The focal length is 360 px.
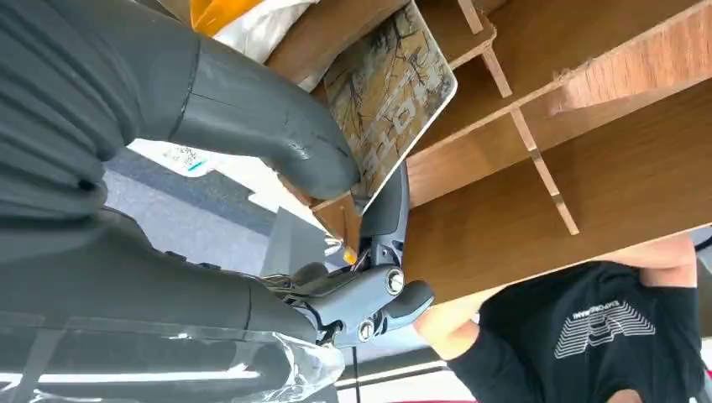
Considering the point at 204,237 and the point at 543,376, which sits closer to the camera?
the point at 543,376

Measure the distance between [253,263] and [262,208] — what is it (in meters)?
0.615

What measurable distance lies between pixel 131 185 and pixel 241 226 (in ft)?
1.710

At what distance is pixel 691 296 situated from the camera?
28.19 inches

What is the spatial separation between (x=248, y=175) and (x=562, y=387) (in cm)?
70.6

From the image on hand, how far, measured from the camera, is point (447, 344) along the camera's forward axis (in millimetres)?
624

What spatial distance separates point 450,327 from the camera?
0.586 m

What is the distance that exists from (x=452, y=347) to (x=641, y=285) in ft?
1.458

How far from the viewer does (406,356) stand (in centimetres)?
500.3

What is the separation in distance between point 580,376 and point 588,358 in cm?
3.7

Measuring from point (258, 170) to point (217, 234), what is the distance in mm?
1670

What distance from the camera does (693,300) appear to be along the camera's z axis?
0.717 meters

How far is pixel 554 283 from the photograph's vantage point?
2.383 ft

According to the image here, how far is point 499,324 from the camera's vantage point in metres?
0.743

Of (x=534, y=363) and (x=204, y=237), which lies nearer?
(x=534, y=363)

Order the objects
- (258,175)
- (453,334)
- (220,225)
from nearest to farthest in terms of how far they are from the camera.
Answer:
(258,175)
(453,334)
(220,225)

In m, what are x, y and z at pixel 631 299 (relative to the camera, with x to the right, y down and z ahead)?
(0.555, 0.193, 0.728)

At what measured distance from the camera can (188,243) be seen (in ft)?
6.236

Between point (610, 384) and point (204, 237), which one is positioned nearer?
point (610, 384)

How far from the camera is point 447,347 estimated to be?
0.627m

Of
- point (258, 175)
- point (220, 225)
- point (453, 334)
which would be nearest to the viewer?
point (258, 175)

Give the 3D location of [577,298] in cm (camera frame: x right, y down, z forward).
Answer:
(43.5, 18.7, 71.4)

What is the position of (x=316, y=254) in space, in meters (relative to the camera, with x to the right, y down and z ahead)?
(-0.161, 0.200, 1.432)
